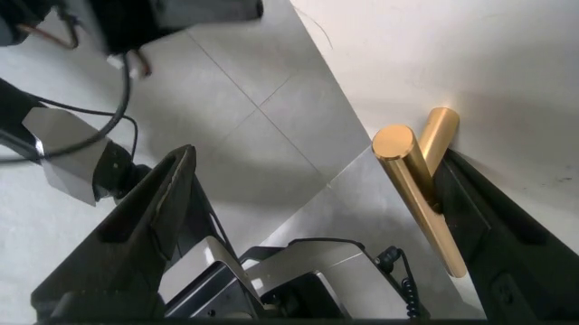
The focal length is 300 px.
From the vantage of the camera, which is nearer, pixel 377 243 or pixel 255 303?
pixel 255 303

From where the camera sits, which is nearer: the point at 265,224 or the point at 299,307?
the point at 299,307

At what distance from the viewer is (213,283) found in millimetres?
410

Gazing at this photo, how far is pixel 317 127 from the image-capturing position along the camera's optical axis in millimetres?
801

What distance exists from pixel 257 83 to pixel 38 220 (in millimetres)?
599

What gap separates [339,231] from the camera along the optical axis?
2.881 ft

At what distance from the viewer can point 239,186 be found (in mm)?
881

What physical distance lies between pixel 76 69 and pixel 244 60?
0.326 meters

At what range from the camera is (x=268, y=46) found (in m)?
0.625

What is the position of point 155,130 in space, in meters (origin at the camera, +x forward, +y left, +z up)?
(0.689, 0.314, 0.075)

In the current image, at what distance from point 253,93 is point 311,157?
0.279 m

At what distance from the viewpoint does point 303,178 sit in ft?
3.040

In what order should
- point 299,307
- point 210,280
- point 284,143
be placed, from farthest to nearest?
point 284,143
point 299,307
point 210,280

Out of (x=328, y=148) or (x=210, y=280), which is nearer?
(x=210, y=280)

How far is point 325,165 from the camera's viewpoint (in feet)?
3.008

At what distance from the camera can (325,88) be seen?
28.84 inches

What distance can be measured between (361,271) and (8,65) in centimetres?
74.6

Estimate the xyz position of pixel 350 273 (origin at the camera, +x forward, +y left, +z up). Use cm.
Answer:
(55.9, -11.6, -21.3)

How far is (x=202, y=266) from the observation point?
41.5 centimetres

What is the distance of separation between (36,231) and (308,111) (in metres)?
0.708

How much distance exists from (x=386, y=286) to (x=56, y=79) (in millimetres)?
729

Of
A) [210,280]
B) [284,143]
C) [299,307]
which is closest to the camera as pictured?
[210,280]

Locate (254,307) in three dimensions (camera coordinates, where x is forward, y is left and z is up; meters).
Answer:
(0.413, 0.049, -0.205)
